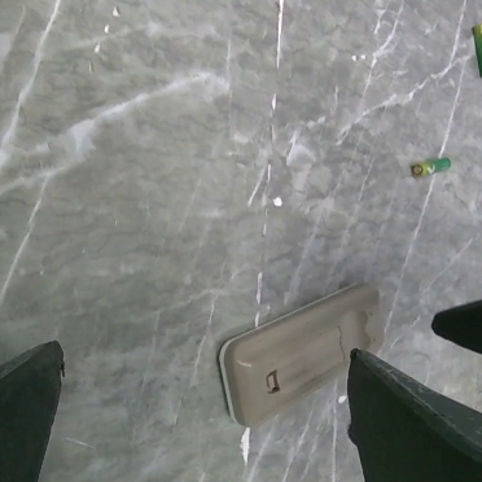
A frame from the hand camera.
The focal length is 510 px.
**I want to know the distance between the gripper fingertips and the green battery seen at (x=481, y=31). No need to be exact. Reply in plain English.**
The gap between the jaw tips and the green battery seen at (x=481, y=31) is about 44 cm.

